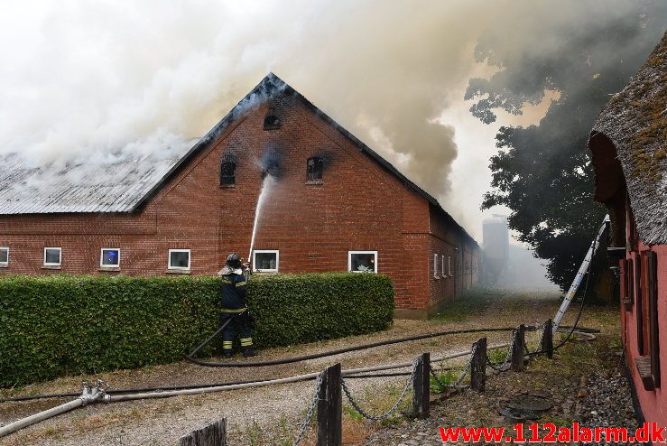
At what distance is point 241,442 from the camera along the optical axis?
19.3 ft

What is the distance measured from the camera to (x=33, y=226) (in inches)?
872

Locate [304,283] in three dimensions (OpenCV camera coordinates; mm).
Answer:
(-664, 1380, 12508)

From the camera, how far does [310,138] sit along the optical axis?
60.4 feet

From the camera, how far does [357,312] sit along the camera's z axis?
13898 mm

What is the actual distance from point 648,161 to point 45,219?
22364 millimetres

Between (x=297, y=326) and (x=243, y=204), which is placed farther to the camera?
(x=243, y=204)

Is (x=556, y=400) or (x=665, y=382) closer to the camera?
(x=665, y=382)

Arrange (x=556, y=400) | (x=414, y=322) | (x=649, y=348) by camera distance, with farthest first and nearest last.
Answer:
(x=414, y=322)
(x=556, y=400)
(x=649, y=348)

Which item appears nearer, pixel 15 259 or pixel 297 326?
pixel 297 326

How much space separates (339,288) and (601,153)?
7283 mm

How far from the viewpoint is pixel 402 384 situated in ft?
28.0

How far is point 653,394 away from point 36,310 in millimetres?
8555

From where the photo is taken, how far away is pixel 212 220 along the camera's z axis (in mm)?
19516

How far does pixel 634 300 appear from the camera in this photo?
7.57 metres

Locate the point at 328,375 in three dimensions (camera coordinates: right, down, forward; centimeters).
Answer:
(-4, 147, 526)

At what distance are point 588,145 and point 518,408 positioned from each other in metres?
3.67

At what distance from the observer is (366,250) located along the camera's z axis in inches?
696

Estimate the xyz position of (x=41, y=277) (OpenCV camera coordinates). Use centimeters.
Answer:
(-493, 92, 918)

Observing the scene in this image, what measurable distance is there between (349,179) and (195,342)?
28.9 ft

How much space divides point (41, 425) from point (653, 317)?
22.7 ft

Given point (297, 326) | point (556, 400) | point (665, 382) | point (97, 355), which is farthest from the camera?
point (297, 326)

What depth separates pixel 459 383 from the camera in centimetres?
798
